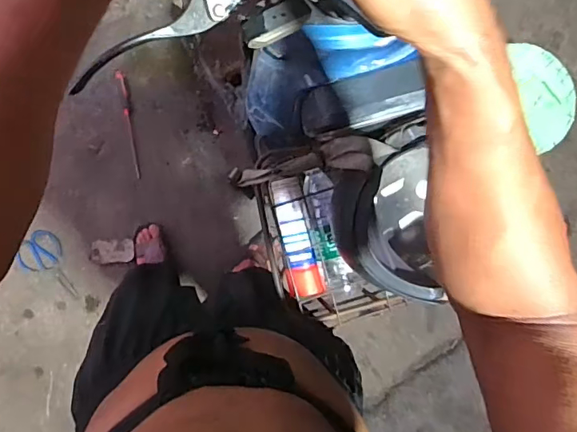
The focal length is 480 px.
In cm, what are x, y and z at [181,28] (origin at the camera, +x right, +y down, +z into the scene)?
(-9.6, -16.8, 41.7)

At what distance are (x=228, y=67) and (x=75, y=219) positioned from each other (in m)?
0.639

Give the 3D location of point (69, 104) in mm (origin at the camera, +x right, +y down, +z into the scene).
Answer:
(-629, -320, 1328)

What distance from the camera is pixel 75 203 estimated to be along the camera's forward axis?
132.9 cm

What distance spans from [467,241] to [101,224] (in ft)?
4.023

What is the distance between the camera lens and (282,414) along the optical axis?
0.382 meters

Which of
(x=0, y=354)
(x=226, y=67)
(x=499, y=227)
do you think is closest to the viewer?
(x=499, y=227)

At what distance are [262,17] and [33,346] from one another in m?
1.230

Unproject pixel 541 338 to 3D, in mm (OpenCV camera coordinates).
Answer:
(150, 72, 305)

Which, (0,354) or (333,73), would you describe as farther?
(0,354)

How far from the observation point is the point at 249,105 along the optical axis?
2.329 ft

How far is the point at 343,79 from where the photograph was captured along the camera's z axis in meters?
0.593

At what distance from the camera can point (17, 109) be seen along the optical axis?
19.1 cm

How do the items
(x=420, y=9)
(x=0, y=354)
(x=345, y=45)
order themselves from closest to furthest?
1. (x=420, y=9)
2. (x=345, y=45)
3. (x=0, y=354)

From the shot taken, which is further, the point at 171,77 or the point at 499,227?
the point at 171,77

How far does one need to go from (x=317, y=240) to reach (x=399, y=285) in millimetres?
237

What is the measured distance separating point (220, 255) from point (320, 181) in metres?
0.659

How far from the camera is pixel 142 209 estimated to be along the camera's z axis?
1.373 m

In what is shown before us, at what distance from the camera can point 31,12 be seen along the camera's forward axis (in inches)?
6.27

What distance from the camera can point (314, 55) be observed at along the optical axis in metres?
0.563

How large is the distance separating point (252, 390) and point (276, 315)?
0.857 ft

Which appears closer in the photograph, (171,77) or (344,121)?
(344,121)

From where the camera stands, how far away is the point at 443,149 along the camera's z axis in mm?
293
